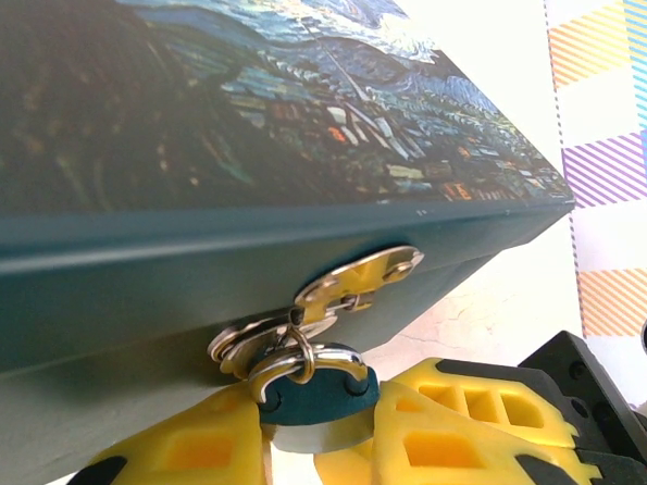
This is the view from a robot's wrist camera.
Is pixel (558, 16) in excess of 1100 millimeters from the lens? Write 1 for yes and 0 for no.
0
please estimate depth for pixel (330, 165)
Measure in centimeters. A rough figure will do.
Depth: 6 centimeters.
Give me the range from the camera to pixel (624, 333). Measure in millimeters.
562 millimeters.
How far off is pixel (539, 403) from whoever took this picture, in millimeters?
The camera is 119 millimeters from pixel (539, 403).
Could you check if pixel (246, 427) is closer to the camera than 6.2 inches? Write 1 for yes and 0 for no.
1
